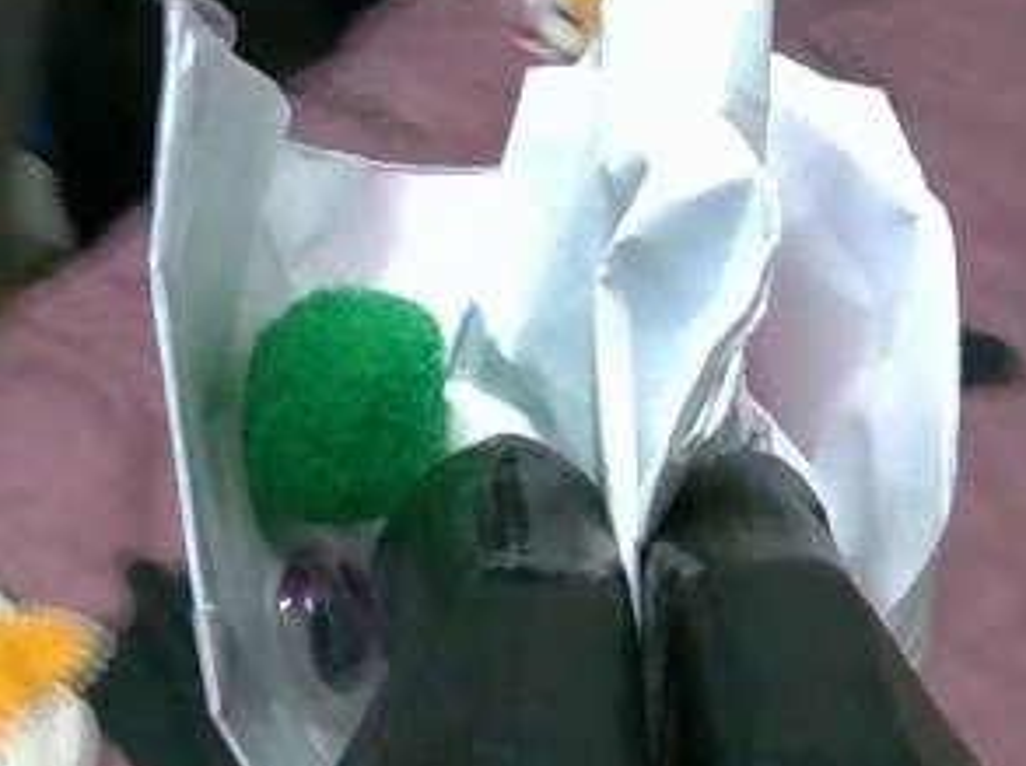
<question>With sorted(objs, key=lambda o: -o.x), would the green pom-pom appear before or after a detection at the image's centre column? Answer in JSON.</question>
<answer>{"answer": "after"}</answer>
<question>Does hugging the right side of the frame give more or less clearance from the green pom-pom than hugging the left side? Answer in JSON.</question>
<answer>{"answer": "more"}</answer>
